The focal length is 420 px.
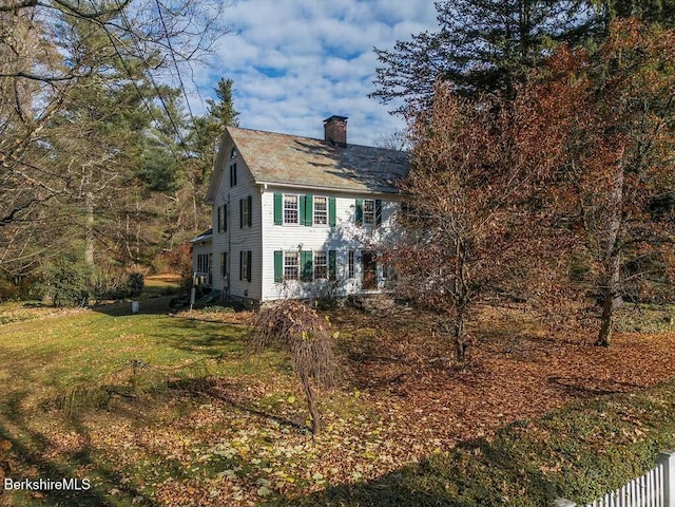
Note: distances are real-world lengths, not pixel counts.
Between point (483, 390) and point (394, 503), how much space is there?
16.7 ft

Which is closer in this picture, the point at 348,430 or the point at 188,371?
the point at 348,430

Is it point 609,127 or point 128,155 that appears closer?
point 609,127

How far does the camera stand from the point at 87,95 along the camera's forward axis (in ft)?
27.7

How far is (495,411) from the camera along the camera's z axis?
6.90m

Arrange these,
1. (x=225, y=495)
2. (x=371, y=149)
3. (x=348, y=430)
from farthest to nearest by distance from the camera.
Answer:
(x=371, y=149) → (x=348, y=430) → (x=225, y=495)

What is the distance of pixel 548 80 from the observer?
14.0m

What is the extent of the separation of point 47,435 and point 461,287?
7167 mm

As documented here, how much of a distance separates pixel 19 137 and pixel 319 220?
1256cm

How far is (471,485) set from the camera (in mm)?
3777

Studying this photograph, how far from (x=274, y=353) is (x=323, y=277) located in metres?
8.27

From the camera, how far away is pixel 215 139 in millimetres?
40938

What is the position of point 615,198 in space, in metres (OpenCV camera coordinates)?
(6.83, -1.36, 10.42)

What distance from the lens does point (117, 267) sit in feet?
101

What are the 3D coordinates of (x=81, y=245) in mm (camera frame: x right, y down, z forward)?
(-14572, -451, 24156)

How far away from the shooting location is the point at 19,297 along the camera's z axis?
25.5 metres

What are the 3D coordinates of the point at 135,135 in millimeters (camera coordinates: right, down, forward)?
(-14500, -8442, 30438)

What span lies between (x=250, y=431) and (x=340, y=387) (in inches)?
94.7

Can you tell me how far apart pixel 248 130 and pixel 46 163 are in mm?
10855

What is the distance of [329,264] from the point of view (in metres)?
18.6

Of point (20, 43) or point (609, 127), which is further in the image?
point (609, 127)

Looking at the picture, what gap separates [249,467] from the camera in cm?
510

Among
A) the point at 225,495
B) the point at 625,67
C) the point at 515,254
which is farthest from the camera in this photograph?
the point at 625,67
